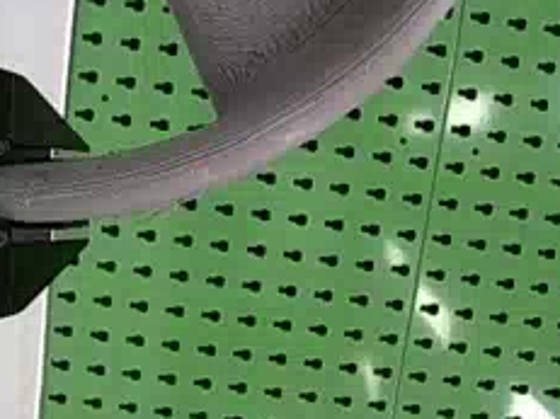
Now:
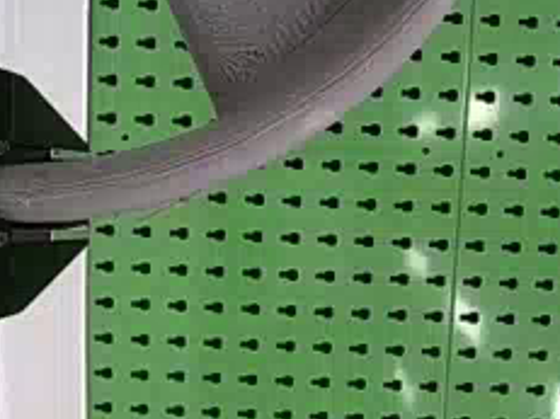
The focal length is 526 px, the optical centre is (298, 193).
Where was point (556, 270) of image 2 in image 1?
[518, 270]
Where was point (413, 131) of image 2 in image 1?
[392, 121]
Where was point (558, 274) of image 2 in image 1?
[520, 275]
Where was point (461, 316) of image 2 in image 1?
[422, 306]
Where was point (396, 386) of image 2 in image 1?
[352, 369]
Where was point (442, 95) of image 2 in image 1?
[424, 87]
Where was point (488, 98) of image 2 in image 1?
[470, 94]
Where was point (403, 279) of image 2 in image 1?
[369, 266]
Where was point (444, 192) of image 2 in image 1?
[417, 184]
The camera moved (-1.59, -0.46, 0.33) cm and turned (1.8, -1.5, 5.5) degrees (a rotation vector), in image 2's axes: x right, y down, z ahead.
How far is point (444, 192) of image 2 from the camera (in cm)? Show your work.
Same point in image 1: (417, 184)
Lens distortion: small
Corrected for the turn = (417, 184) rotated by (-1.8, 1.5, -5.5) degrees = (431, 188)
Shift in x = 431 - 444 = -13 px
Pixels from centre = 431 - 298 = 133 px
Depth = (focal length * move right - pixels from centre * move ahead) / shift = (526 * (-1.59) - 133 * 0.33) / (-13) = (-836.34 - 43.89) / (-13) = -880.23 / (-13) = 67.7 cm
